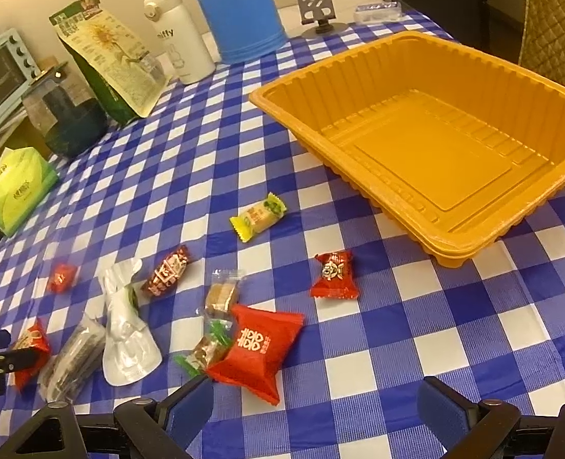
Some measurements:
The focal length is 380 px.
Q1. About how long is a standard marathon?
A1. About 42 kilometers

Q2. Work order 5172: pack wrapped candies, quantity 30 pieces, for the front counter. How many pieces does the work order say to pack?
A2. The work order says to pack 30 pieces.

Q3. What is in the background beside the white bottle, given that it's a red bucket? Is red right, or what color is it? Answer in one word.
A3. Blue

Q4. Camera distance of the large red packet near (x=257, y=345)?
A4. 22.1 centimeters.

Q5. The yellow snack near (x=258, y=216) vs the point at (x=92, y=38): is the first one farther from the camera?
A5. No.

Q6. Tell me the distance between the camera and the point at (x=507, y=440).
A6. 6.4 centimeters.

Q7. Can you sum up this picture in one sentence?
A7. Several small wrapped snacks are scattered on a table with a checkered cloth, next to an empty plastic tray, with gripper parts showing at the bottom edge.

